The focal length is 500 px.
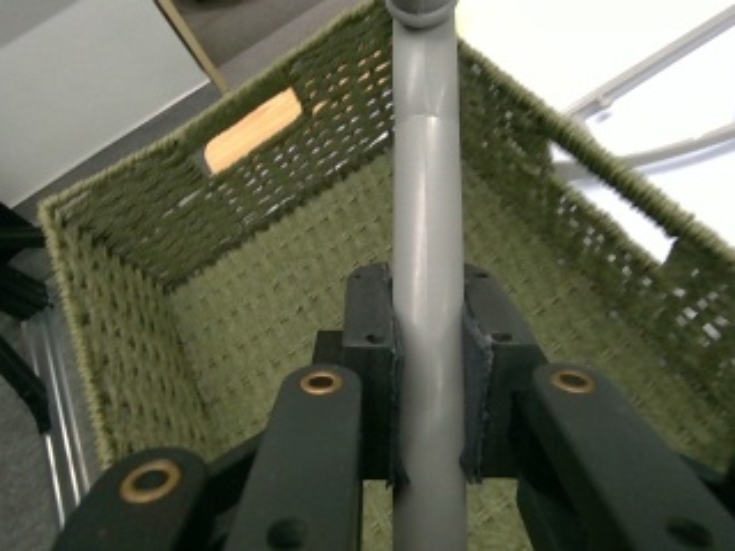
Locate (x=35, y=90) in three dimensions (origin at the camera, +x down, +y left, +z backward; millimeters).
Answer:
(-440, 789, -1164)

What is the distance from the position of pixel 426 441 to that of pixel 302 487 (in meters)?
0.038

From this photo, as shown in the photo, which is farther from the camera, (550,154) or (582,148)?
(550,154)

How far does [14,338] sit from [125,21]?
2.637 feet

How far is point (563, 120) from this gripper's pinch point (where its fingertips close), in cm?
15.7

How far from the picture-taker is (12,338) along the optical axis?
46.53 inches

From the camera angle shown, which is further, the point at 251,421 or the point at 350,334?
the point at 251,421

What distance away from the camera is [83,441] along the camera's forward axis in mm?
1013

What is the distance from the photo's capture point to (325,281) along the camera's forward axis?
1.157ft

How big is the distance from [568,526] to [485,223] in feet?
0.951

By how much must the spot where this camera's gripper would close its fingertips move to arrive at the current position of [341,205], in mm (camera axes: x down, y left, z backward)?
(-59, 30, -265)

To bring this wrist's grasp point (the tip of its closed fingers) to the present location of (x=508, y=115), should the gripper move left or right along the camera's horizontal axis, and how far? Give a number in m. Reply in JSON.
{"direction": "right", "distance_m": 0.066}

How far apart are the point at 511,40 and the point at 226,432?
0.383m

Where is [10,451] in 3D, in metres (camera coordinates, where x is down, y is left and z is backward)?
(0.374, 0.760, -1.043)

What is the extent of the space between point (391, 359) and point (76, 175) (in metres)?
1.535

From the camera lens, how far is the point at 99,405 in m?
0.223

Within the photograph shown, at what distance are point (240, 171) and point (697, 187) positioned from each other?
11.96 inches

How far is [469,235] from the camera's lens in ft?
1.115

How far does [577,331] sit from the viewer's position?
293 mm

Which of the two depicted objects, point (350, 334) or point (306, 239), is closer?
point (350, 334)

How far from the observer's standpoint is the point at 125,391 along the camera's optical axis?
0.251 metres

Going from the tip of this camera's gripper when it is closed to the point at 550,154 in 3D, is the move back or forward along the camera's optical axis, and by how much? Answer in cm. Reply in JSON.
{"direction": "forward", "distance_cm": 14.2}

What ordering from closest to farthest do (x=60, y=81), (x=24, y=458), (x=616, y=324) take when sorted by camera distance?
1. (x=616, y=324)
2. (x=24, y=458)
3. (x=60, y=81)

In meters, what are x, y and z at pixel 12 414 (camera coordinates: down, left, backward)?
(0.307, 0.784, -1.085)

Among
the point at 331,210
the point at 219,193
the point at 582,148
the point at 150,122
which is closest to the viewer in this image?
the point at 582,148

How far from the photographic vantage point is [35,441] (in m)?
1.040

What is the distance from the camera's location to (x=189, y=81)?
4.438ft
